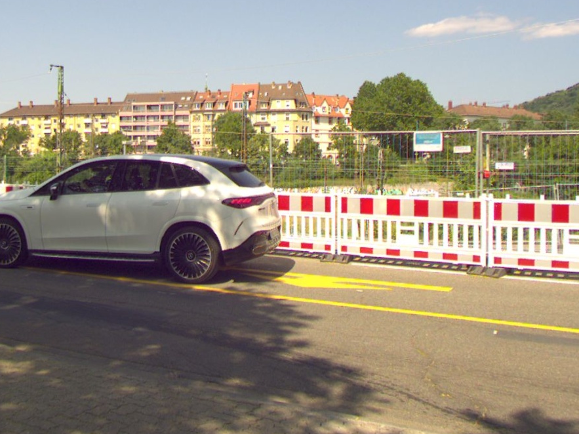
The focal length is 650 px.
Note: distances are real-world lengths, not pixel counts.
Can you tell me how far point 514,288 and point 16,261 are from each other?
681cm

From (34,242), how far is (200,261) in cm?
259

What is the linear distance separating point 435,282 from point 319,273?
1526 mm

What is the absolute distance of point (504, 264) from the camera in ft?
33.9

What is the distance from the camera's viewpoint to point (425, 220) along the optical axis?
10712 mm

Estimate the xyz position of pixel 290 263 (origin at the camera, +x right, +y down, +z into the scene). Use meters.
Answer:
(-0.02, 0.68, 10.42)

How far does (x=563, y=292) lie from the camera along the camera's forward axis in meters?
9.16

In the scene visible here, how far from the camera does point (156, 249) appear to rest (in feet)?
28.7

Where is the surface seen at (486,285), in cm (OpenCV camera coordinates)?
(246, 83, 925)

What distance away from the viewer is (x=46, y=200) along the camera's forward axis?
9.09m

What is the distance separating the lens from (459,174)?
101 feet

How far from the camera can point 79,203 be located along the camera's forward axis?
8.95m

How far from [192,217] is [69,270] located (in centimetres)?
214

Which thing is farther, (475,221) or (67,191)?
(475,221)

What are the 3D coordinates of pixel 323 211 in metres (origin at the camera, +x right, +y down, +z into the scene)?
(0.52, -0.09, 11.21)

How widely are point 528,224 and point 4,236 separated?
7646 mm

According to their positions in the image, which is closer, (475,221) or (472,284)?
(472,284)

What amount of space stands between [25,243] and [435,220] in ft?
20.4

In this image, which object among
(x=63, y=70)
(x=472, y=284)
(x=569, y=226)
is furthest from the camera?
(x=63, y=70)

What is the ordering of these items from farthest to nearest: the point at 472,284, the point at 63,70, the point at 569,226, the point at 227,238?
1. the point at 63,70
2. the point at 569,226
3. the point at 472,284
4. the point at 227,238

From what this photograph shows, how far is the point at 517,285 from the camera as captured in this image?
31.3 feet

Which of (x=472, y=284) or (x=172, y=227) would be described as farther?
(x=472, y=284)

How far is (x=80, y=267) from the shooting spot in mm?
9411
